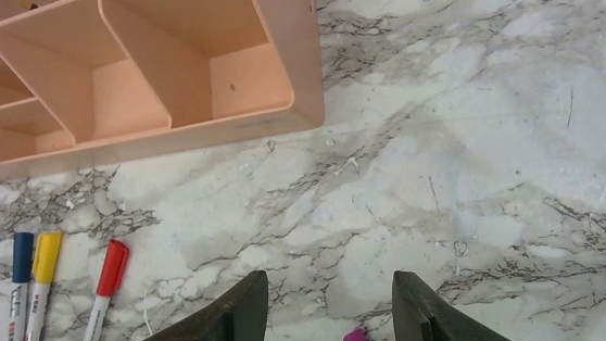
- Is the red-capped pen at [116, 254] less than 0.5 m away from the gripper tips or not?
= Yep
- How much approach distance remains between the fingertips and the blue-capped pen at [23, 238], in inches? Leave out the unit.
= 5
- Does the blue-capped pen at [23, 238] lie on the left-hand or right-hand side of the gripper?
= left
